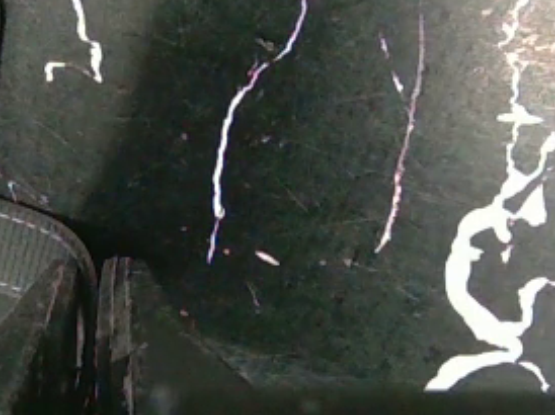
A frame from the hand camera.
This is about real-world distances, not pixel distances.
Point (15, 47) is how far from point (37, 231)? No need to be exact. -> About 4 cm
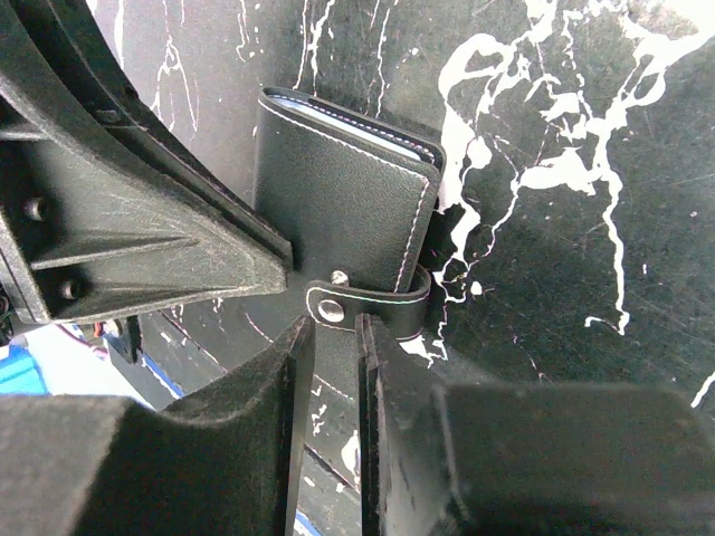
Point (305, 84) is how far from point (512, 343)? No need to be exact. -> About 12 cm
